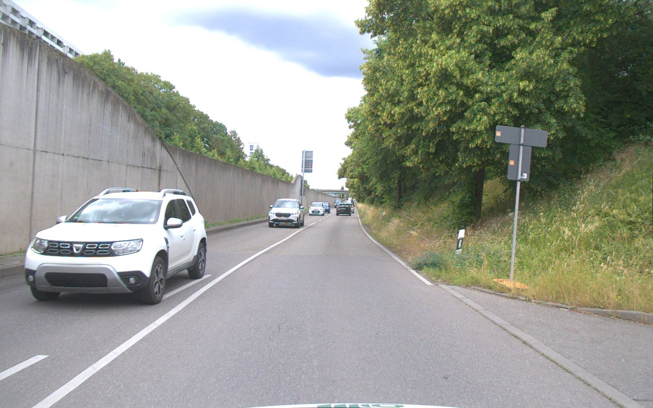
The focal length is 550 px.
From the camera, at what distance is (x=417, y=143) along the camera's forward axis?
17001 millimetres

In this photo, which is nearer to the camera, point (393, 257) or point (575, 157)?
point (393, 257)

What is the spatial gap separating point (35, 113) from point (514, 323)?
11.2 metres

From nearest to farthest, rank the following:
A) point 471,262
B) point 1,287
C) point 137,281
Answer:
point 137,281
point 1,287
point 471,262

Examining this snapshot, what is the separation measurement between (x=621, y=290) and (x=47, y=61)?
1286cm

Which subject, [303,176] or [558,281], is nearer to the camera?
[558,281]

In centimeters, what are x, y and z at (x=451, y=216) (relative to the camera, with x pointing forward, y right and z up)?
(1917, 418, -53)

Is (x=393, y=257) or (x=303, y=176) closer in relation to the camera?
(x=393, y=257)

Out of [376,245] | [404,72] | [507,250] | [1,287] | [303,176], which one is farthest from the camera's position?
[303,176]

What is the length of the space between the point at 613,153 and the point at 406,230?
8.87 metres

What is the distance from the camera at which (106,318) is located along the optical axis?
6988 millimetres

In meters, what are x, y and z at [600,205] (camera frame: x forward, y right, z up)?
(12.76, 6.24, -0.10)

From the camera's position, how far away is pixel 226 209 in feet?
104

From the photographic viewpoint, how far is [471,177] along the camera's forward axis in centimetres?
1837

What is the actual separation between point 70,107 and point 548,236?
39.5 feet

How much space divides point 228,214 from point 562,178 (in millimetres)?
20146

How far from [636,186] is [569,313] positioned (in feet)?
20.1

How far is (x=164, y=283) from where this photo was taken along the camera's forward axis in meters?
8.42

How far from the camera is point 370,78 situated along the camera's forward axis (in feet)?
63.5

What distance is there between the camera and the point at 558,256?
38.0ft

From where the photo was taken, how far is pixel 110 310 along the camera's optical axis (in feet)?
24.6

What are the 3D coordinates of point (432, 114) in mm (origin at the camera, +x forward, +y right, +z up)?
(15161, 2778, 2263)

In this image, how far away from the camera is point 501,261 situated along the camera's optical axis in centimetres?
1234
